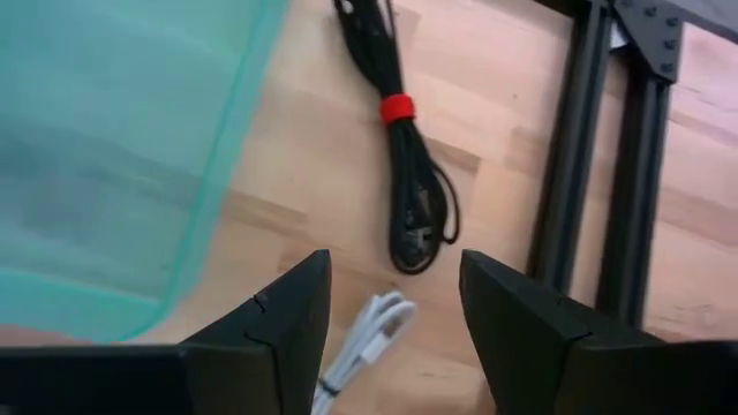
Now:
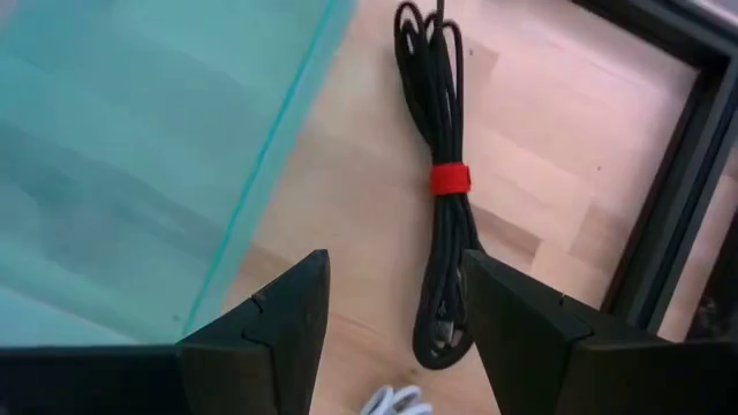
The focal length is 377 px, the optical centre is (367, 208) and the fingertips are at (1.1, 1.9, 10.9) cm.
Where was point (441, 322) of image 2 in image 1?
[410, 232]
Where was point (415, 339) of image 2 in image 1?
[391, 252]
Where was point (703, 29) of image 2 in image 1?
out of view
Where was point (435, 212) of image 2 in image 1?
[390, 142]
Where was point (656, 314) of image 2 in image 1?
[578, 208]
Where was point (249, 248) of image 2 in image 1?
[227, 193]
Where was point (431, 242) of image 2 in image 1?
[391, 165]
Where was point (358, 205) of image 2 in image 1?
[321, 144]
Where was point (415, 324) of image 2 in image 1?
[389, 240]
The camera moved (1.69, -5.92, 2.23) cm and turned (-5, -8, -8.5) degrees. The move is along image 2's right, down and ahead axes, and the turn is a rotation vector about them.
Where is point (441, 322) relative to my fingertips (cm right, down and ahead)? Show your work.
Match in image 1: (410, 232)
Lens distortion: small
Corrected for the turn = (410, 232) rotated by (5, 8, 8.5) degrees = (463, 210)
Parallax in y = 210 - 322 = -112 px
Pixels from centre = 210 - 208 = 2 px
Depth = (focal length * move down - pixels from centre * move ahead) / parallax = (377 * (-5.92) - 2 * 2.23) / (-112) = (-2231.84 - 4.46) / (-112) = -2236.3 / (-112) = 20.0 cm
Right of the camera = (x - centre x) * depth / focal length = (441 - 367) * 20.0 / 377 = 3.9 cm
Down from the camera = (y - centre y) * depth / focal length = (322 - 208) * 20.0 / 377 = 6.0 cm
Offset = (right, down, depth) - fingertips = (3.9, 6.0, 20.0) - (1.1, 1.9, 10.9) = (2.8, 4.1, 9.1) cm
Between the fingers? no
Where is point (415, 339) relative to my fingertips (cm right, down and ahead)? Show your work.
Match in image 1: (391, 252)
Lens distortion: small
Corrected for the turn = (391, 252) rotated by (5, 8, 8.5) degrees = (440, 226)
Parallax in y = 226 - 339 = -113 px
Pixels from centre = 226 - 208 = 18 px
Depth = (focal length * move down - pixels from centre * move ahead) / parallax = (377 * (-5.92) - 18 * 2.23) / (-113) = (-2231.84 - 40.14) / (-113) = -2271.98 / (-113) = 20.1 cm
Right of the camera = (x - centre x) * depth / focal length = (415 - 367) * 20.1 / 377 = 2.6 cm
Down from the camera = (y - centre y) * depth / focal length = (339 - 208) * 20.1 / 377 = 7.0 cm
Offset = (right, down, depth) - fingertips = (2.6, 7.0, 20.1) - (1.1, 1.9, 10.9) = (1.5, 5.1, 9.2) cm
Between the fingers? no
